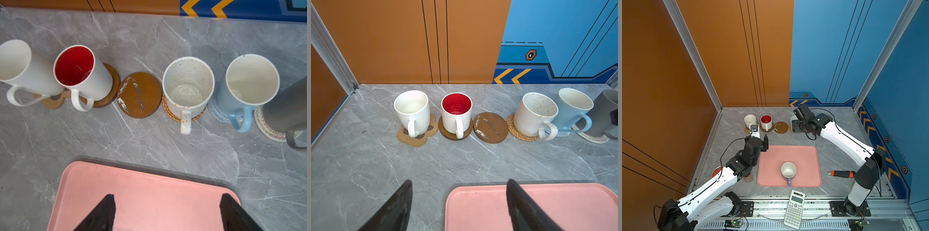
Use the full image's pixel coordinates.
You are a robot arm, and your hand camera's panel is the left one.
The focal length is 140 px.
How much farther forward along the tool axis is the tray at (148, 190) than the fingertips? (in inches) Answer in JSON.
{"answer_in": 5.6}
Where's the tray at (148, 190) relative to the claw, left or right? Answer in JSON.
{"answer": "left"}
